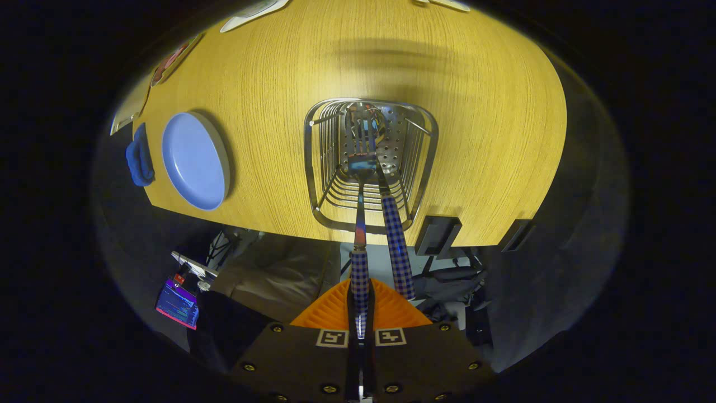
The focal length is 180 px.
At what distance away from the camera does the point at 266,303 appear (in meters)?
0.301

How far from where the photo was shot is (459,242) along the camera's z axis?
0.941 ft

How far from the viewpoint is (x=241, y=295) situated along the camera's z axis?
29.7 centimetres

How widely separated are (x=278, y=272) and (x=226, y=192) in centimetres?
27.4

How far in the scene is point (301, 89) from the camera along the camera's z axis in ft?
0.509

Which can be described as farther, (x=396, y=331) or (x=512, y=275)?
(x=512, y=275)

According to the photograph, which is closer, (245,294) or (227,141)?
(227,141)

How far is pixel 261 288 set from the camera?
338 millimetres

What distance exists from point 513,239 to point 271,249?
2.038 feet

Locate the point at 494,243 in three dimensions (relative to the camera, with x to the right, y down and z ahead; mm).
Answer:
(250, 75, 279)

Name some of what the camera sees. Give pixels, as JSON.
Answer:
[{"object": "wire cutlery holder", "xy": [318, 167]}, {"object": "fork", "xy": [359, 224]}, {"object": "lit screen", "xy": [177, 304]}, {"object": "spoon", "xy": [396, 241]}, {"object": "blue plate", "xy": [196, 162]}]

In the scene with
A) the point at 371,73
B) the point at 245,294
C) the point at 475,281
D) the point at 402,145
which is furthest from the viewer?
the point at 475,281

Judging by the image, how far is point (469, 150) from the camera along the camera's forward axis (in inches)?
7.25

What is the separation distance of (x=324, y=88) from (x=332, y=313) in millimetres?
229

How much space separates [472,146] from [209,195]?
0.440 meters

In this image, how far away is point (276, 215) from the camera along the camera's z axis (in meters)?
0.287

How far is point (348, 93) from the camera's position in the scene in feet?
0.518

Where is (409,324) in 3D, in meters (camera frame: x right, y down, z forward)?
(0.024, 0.068, 0.073)
